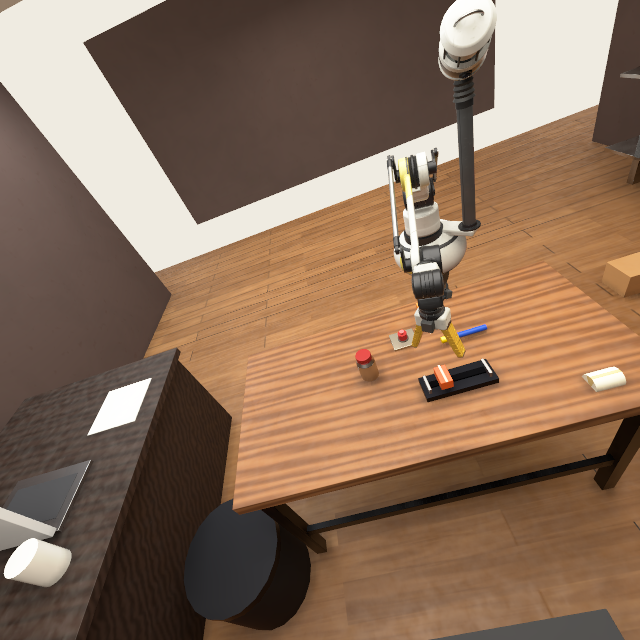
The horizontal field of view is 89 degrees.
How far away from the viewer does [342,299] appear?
9.546ft

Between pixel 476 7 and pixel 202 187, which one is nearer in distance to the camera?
pixel 476 7

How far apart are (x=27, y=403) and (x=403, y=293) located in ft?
8.874

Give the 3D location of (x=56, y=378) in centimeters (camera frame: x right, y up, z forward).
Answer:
(-192.2, -42.7, 236.2)

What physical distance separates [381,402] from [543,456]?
0.977 m

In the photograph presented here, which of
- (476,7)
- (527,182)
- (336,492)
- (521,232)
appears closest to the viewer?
(476,7)

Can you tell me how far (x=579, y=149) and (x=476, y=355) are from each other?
3.689m

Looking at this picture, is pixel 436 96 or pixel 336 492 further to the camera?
pixel 436 96

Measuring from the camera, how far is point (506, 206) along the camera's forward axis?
3.113m

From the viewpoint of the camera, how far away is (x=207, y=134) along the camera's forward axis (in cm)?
508.1

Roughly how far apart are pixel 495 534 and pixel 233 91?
582.1 cm

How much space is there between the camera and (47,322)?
2.431 meters

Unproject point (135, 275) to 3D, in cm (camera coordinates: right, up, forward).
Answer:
(-204.6, 49.3, 359.0)

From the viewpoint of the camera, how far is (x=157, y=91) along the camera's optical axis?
4.683 metres

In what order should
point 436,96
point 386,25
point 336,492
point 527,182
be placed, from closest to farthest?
point 336,492 → point 527,182 → point 386,25 → point 436,96

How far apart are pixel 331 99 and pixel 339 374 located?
510.8cm

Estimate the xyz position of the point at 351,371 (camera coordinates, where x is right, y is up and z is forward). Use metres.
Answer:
(0.127, -0.208, 1.305)

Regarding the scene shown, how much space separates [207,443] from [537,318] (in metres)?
1.822

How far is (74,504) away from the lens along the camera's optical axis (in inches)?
51.98

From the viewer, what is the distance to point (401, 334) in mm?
1295

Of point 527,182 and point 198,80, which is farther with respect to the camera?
point 198,80

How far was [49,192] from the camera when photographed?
282.6cm

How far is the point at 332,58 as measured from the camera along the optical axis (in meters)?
4.637
